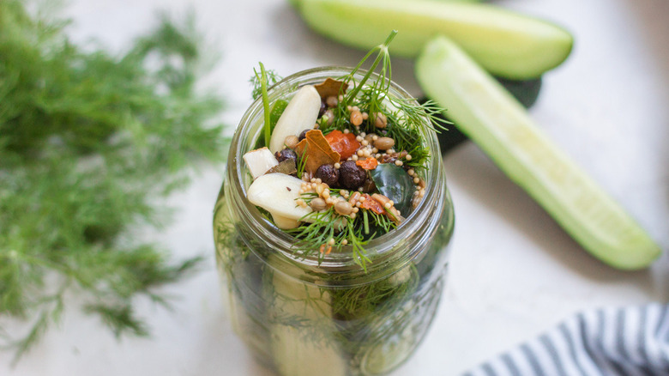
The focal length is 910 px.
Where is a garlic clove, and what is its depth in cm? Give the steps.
Location: (296, 117)
Edges: (270, 150), (316, 91)
Apparent size = √((316 - 270)² + (150 - 91)²) = 75 px
Real size ≈ 2.4 cm
Distance = focal length × real size / apparent size = 910 × 2.4 / 75 = 29.1 cm
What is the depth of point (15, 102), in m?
0.41
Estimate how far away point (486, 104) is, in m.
0.42
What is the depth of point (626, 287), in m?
0.41
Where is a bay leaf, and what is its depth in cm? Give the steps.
Location: (316, 151)
Edges: (304, 139), (334, 163)
Apparent size = √((334 - 304)² + (163 - 139)²) = 38 px
Real size ≈ 1.2 cm
Distance = focal length × real size / apparent size = 910 × 1.2 / 38 = 28.7 cm
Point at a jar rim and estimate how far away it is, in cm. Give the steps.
Location: (286, 239)
Edges: (239, 123), (418, 250)
Apparent size = √((418 - 239)² + (250 - 123)²) = 219 px
Real size ≈ 6.6 cm
Distance = focal length × real size / apparent size = 910 × 6.6 / 219 = 27.4 cm
